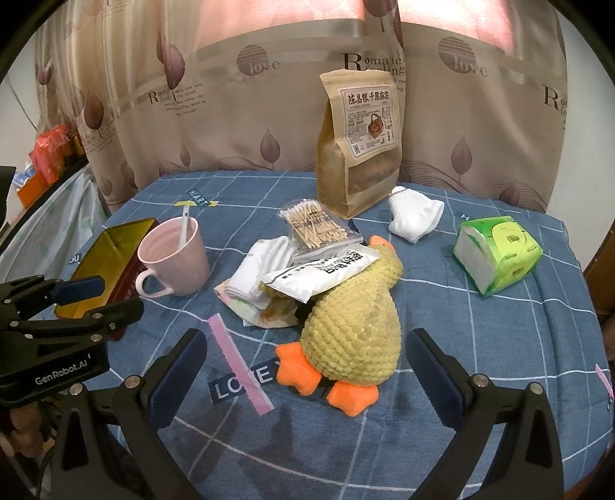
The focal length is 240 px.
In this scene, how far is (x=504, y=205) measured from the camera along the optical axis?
15.35 inches

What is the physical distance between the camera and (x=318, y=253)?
23.9 centimetres

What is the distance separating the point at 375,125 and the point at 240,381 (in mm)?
408

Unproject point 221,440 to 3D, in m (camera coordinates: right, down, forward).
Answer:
(-0.081, 0.171, 0.165)

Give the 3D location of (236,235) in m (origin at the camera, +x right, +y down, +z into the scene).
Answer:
(-0.117, -0.042, 0.383)

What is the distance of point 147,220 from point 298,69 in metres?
0.414

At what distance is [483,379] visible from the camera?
60 mm

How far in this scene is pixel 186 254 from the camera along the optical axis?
0.263m

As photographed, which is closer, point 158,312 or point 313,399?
point 313,399

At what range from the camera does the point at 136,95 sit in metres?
0.416

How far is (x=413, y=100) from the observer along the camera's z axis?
1.119ft

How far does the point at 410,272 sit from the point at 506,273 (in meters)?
0.139

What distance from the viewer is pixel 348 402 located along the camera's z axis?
17.1cm

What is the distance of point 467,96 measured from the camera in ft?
0.947

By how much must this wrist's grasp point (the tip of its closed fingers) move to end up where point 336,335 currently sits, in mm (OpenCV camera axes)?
(22, 21, 45)

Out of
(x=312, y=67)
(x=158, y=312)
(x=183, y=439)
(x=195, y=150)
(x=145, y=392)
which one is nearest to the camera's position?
(x=145, y=392)

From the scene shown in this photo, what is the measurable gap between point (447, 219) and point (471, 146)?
0.183m

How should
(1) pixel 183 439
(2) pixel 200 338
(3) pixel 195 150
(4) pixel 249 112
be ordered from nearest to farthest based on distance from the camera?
(2) pixel 200 338, (1) pixel 183 439, (4) pixel 249 112, (3) pixel 195 150

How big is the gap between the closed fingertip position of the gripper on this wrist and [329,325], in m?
0.055

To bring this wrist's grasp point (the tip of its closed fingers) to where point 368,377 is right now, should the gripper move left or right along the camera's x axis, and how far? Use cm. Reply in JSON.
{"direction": "right", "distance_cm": 4.8}

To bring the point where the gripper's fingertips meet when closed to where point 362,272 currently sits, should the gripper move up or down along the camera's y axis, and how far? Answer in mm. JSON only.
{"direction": "up", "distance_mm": 25}

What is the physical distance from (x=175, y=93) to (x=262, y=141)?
278mm

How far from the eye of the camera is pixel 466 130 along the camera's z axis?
1.122ft

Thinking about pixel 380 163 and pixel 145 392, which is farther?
pixel 380 163

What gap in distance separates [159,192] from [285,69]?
46.6 centimetres

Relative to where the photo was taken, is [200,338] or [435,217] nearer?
[200,338]

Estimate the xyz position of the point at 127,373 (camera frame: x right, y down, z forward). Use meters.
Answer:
(-0.229, 0.145, 0.212)
